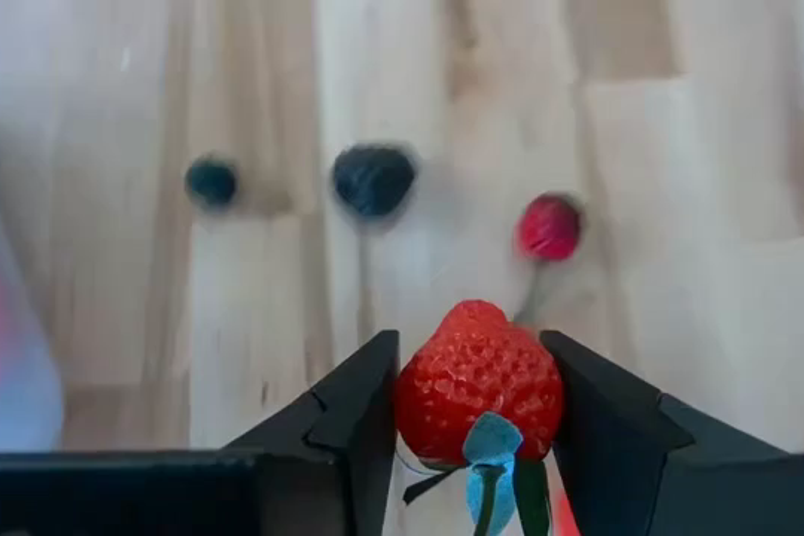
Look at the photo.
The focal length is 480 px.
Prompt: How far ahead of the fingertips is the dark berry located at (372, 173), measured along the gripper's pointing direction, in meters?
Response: 0.046 m

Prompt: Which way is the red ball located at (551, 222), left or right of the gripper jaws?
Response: right

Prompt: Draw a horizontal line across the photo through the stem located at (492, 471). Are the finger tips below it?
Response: no

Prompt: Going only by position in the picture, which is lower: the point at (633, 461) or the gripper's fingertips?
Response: the point at (633, 461)

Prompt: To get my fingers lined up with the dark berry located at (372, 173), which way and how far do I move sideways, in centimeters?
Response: 2.8 cm to the left

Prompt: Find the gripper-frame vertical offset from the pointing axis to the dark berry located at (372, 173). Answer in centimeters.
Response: 3.4 cm up

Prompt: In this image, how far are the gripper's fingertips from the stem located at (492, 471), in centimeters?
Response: 3.1 cm

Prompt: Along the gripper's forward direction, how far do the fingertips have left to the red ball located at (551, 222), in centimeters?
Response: 4.3 cm

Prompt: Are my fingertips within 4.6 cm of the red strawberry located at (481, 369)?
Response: yes

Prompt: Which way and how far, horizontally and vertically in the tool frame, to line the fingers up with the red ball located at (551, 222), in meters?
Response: 0.025 m to the right, then 0.020 m up

